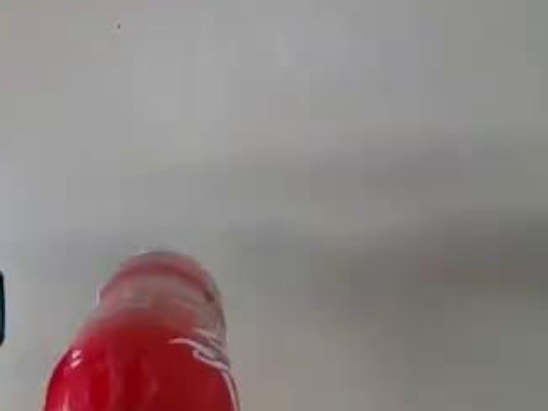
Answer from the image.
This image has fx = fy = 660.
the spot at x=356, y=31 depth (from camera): 45 centimetres
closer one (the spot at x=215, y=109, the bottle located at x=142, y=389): the bottle located at x=142, y=389
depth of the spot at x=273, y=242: 51 centimetres
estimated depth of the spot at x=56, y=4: 57 centimetres
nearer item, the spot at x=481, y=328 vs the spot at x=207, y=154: the spot at x=481, y=328
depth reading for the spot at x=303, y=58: 47 centimetres
